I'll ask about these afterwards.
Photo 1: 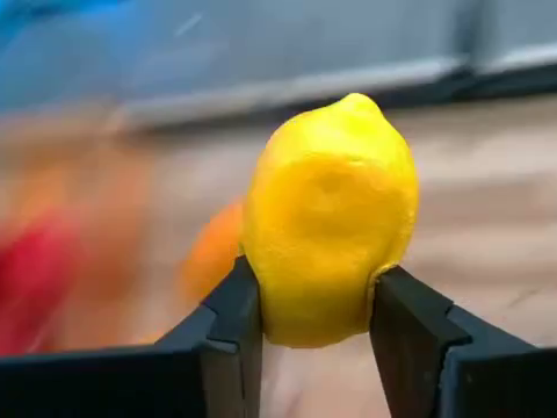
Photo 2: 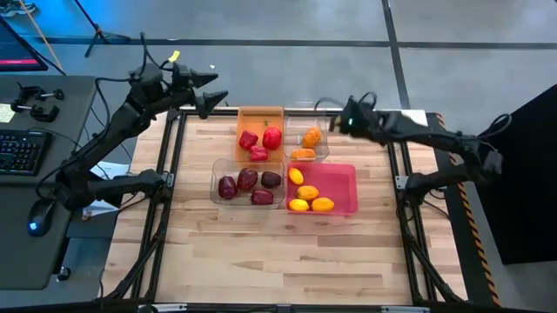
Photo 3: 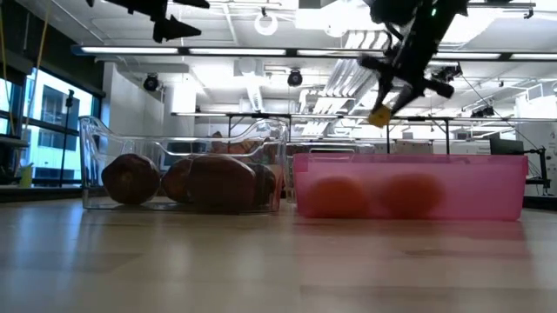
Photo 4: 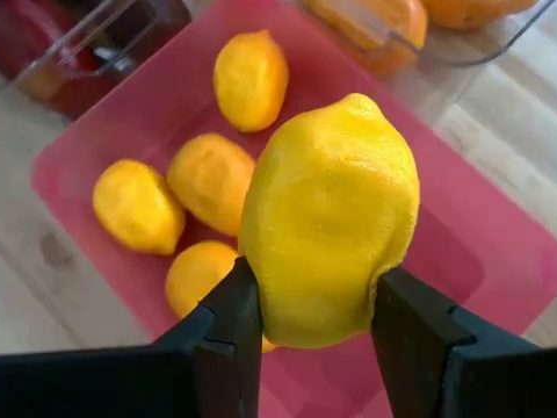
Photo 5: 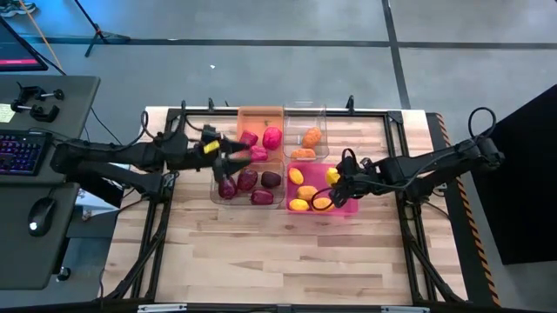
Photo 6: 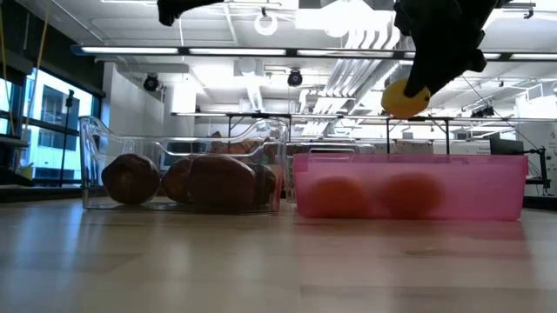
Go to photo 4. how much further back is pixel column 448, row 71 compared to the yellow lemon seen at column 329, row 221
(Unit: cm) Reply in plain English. Around 19.3 centimetres, I think.
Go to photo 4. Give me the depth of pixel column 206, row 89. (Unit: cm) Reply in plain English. 28.2 centimetres from the camera.
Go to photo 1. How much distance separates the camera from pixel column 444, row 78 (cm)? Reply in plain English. 28.3 centimetres from the camera.
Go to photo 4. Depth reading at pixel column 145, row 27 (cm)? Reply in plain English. 23.7 centimetres or so.
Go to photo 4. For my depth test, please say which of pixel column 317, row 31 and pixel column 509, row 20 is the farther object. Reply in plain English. The more distant is pixel column 509, row 20.
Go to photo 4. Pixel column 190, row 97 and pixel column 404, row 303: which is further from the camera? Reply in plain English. Pixel column 190, row 97, I'd say.
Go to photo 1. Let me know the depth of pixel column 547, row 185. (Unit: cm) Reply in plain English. It's about 25.7 centimetres away.
